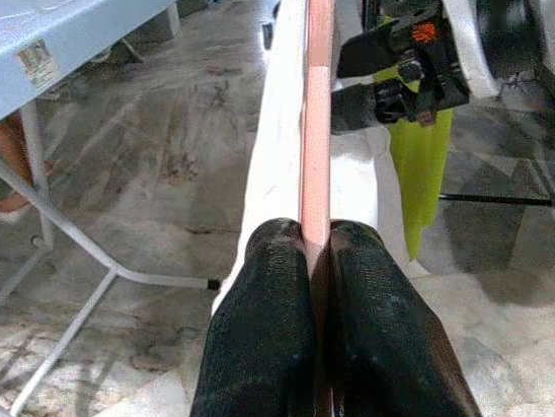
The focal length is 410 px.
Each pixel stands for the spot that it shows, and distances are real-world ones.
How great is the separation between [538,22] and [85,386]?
39.17 inches

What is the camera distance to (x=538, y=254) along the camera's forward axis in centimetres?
103.6

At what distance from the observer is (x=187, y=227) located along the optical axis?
3.934 ft

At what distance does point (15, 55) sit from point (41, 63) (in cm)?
2.4

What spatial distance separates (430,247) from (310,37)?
1.07 m

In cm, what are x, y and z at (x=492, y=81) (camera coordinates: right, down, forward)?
(11.2, -6.6, 21.3)

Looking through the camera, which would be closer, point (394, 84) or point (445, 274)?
point (394, 84)

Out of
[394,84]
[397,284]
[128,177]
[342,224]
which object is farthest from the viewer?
[128,177]

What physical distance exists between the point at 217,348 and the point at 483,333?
1011 mm

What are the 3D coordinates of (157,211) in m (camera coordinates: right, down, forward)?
(-0.362, 0.009, 1.258)

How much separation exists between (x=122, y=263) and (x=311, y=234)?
1.13 m

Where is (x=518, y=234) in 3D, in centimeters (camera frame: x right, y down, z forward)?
(64.0, 7.0, 108.7)

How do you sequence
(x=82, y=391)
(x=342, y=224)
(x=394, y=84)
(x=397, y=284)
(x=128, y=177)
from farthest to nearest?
(x=128, y=177)
(x=82, y=391)
(x=394, y=84)
(x=342, y=224)
(x=397, y=284)

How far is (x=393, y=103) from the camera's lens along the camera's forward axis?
22.8 centimetres

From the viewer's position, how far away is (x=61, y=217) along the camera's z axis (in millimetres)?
851

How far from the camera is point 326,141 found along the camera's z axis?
0.321 ft

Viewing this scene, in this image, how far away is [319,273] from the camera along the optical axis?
0.09 m

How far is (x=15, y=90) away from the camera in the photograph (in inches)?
13.96

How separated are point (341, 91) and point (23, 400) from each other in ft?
2.78

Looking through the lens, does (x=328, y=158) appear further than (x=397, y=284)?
Yes

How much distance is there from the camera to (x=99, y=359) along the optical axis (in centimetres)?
92.7

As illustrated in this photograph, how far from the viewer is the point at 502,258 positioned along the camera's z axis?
1.04m
